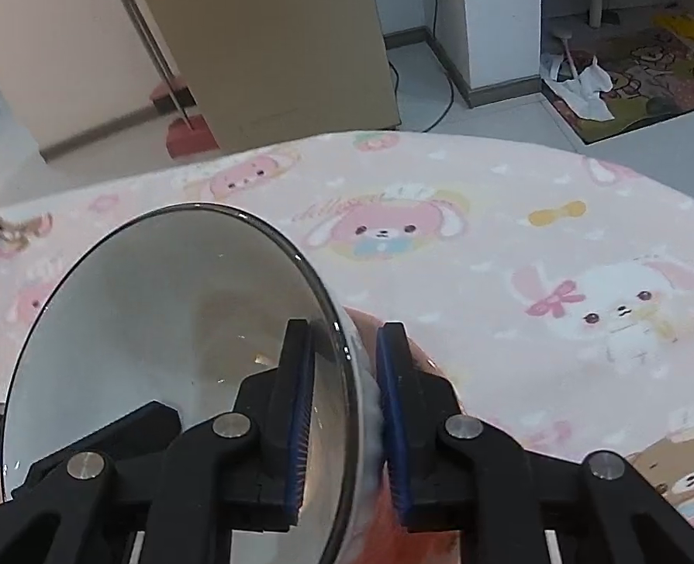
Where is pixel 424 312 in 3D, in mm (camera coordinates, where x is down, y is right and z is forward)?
(15, 37, 229)

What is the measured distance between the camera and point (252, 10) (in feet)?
3.076

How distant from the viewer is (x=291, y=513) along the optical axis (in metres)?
0.070

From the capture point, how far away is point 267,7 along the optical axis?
0.935 metres

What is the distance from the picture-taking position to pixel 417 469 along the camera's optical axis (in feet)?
0.250

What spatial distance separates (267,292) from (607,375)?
15.5cm

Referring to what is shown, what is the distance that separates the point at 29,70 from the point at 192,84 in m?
0.876

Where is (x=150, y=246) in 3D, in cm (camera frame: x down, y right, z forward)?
(-0.9, -5.9, 13.5)

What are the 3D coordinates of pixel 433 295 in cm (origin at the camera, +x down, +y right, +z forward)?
(0.7, 4.3, 23.2)

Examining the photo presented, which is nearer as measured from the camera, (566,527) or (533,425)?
(566,527)

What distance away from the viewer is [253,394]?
0.094 m

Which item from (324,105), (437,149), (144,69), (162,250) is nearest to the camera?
(162,250)

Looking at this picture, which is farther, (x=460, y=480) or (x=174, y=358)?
(x=174, y=358)

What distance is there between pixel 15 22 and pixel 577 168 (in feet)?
5.862

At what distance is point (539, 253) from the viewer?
23.2 cm

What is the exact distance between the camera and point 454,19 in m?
1.205

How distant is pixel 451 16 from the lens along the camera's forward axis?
3.971 ft

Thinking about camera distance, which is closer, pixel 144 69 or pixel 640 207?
pixel 640 207

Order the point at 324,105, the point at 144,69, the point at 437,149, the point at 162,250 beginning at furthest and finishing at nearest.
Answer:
the point at 144,69 > the point at 324,105 > the point at 437,149 > the point at 162,250

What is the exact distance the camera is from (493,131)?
1288mm

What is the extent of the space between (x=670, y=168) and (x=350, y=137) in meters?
1.191

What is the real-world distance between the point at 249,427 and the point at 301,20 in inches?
43.18
